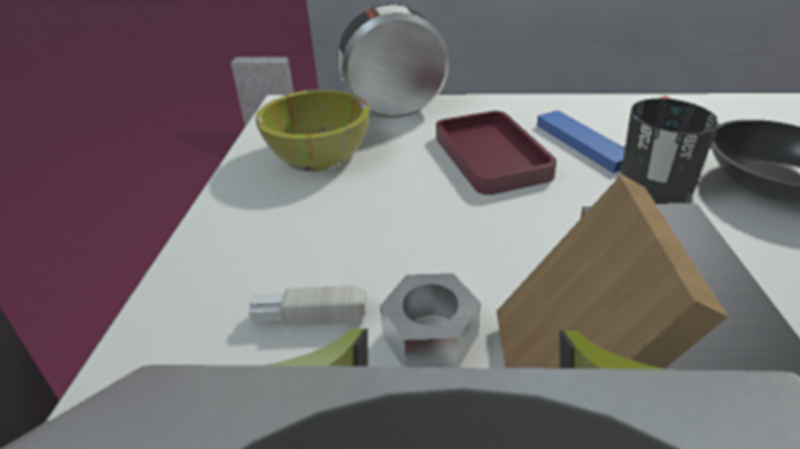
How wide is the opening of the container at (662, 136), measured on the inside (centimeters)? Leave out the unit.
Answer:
4.9
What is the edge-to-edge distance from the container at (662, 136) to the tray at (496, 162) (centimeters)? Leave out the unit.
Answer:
4.2
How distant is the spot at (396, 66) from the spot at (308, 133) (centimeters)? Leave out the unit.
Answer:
8.4
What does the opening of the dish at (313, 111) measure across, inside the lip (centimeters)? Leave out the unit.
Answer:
6.8
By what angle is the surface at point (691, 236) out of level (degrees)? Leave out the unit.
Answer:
0
